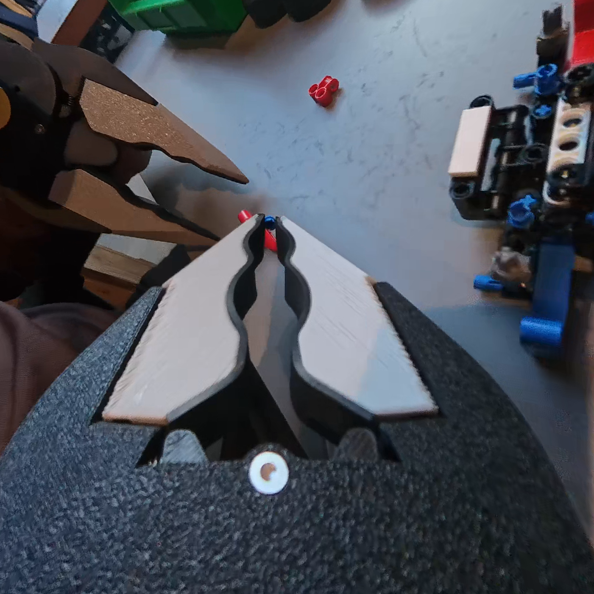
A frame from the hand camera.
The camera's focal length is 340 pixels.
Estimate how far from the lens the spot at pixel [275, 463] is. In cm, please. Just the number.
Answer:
5.7
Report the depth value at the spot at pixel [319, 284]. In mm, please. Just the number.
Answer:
98
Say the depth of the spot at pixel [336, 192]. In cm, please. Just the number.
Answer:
16.8
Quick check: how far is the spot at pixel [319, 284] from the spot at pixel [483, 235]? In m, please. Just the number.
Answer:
0.069
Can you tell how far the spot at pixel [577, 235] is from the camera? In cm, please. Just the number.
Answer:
9.7
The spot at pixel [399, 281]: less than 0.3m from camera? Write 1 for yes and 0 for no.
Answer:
1
